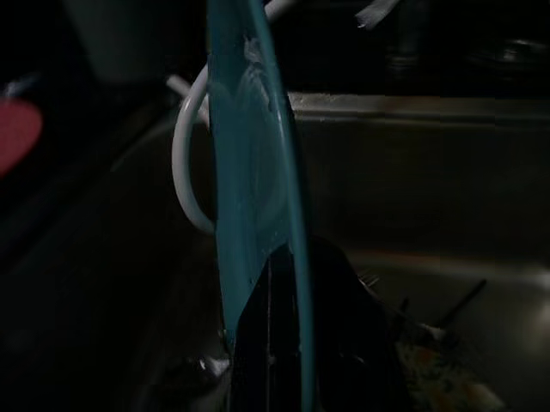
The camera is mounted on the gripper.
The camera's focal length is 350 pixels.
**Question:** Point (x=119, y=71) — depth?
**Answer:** 14.6 in

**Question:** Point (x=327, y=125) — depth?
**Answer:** 14.3 in

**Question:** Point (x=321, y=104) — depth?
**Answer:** 14.2 in

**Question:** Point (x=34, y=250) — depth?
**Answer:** 9.5 in

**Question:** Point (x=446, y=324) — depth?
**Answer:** 15.0 in

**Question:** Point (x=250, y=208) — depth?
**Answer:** 6.9 in

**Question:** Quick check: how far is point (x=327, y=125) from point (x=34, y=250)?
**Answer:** 11.0 in

